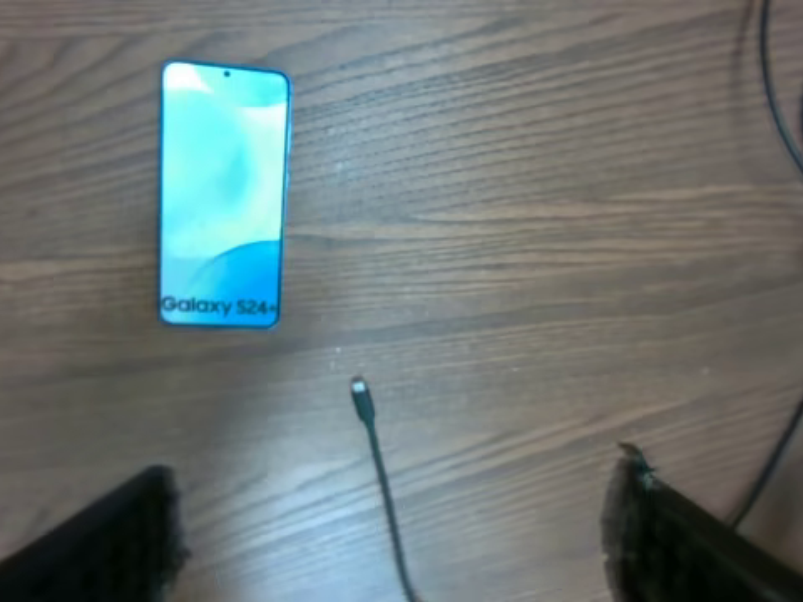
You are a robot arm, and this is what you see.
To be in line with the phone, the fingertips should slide 0.090 meters to the left.
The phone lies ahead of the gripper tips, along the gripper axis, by 0.252 meters.
